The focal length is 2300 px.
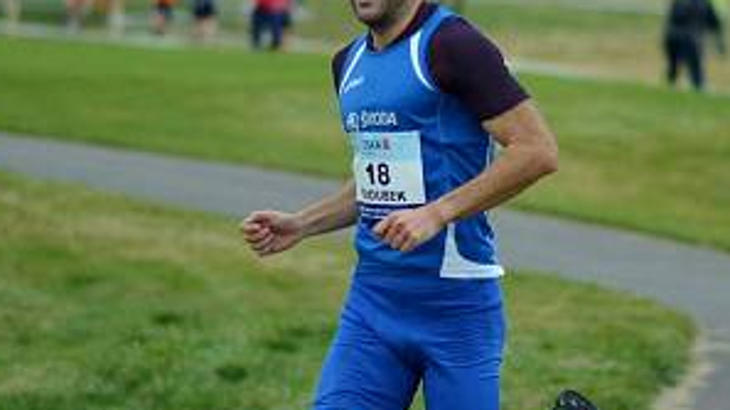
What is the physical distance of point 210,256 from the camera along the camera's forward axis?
60.9 feet

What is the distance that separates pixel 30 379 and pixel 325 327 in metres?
2.36

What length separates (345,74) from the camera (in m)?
7.29

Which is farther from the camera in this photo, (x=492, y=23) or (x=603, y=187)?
(x=492, y=23)

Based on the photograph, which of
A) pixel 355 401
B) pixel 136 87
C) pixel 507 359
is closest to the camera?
pixel 355 401

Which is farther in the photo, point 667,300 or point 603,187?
point 603,187

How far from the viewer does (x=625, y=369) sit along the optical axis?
14.5 m

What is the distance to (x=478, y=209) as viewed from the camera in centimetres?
689

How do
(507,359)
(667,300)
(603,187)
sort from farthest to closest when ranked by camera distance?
(603,187)
(667,300)
(507,359)

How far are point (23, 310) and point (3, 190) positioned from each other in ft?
16.3

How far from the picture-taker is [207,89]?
31.1 meters

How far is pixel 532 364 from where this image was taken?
14482mm

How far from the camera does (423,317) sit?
7078 millimetres

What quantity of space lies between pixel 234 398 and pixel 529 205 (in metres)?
10.1

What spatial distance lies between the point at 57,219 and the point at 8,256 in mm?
1770

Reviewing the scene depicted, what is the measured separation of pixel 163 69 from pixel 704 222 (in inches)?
474

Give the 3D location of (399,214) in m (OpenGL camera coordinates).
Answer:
(0.10, -0.03, -6.74)

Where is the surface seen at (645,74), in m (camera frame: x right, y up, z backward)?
(5.30, 2.46, -43.34)

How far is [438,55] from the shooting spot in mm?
6952

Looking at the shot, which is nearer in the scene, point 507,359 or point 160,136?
point 507,359

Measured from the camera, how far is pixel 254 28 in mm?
38897

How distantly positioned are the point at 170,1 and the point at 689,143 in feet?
55.6

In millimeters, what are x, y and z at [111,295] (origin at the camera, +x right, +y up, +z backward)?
(-1841, -662, -16874)
